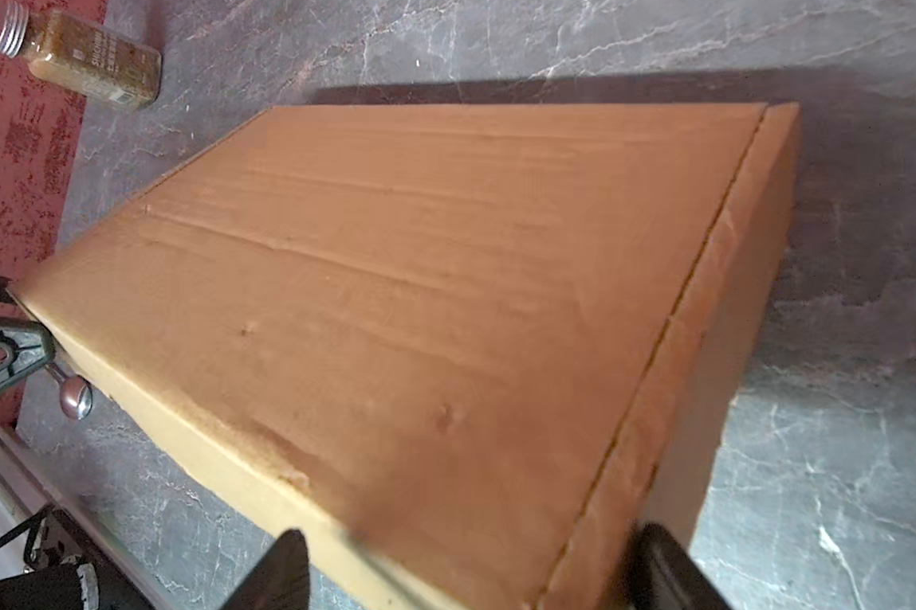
The box at pixel (415,316) is positioned to the gripper's left.
In the tool frame, the up-or-down offset from the tool line to the box at pixel (415,316) is 0.01 m up.
The remaining forward travel before the fingers are even with the box at pixel (415,316) is 0.06 m.
